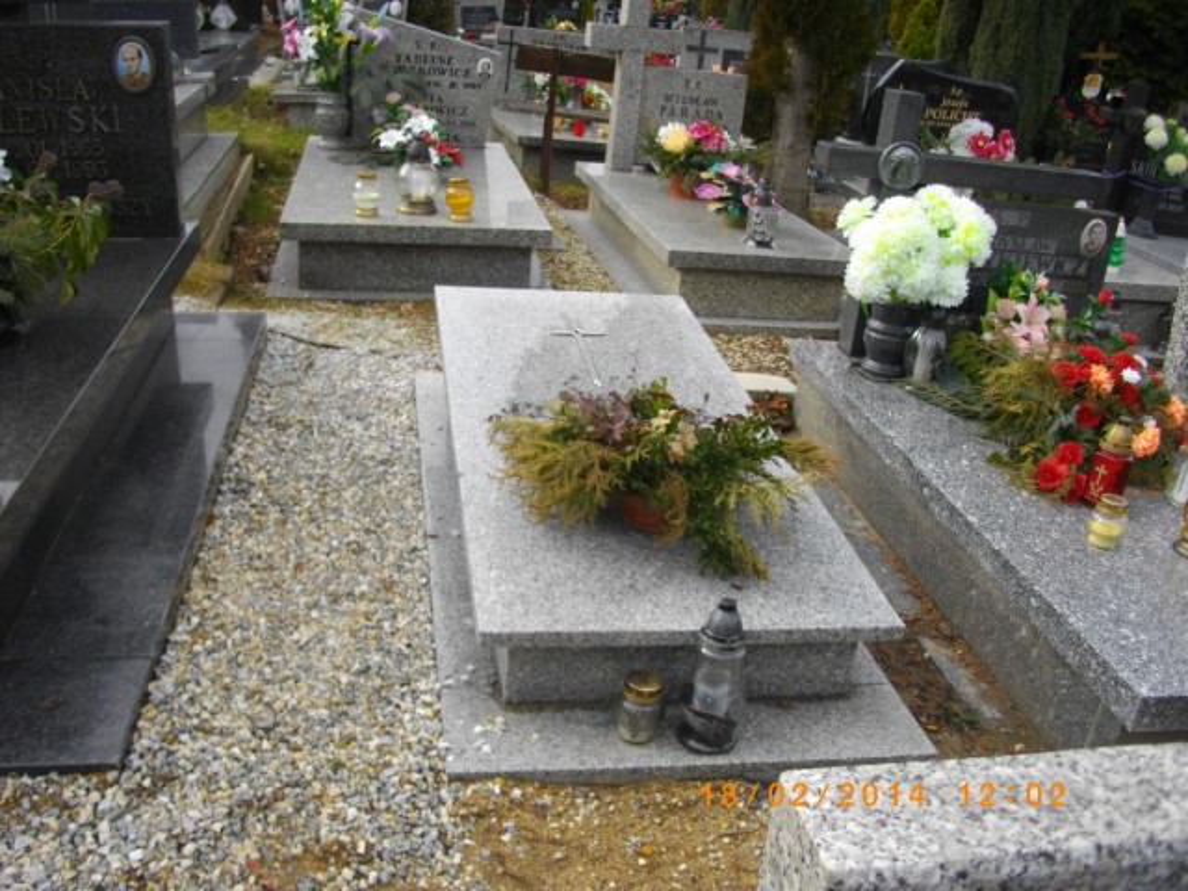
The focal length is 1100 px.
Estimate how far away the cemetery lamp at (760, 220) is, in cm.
470.8
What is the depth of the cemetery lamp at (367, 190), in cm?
466.2
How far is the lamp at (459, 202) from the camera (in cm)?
457.7
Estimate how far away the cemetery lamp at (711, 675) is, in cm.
203.0
